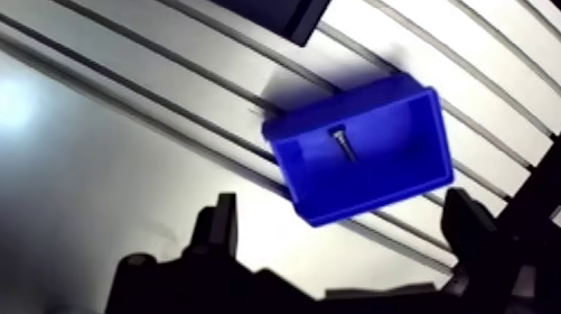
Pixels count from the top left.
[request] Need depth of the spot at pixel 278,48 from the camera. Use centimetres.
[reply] Its depth is about 42.2 cm.
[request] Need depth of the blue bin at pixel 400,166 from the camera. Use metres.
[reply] It's 0.447 m away.
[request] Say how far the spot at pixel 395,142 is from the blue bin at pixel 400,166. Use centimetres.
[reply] They're about 2.9 cm apart.
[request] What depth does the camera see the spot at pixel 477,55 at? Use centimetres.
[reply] Its depth is about 41.8 cm.
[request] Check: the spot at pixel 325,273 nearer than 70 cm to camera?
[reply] yep
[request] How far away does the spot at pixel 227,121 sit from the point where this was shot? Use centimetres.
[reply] I'd say 45.3 cm.
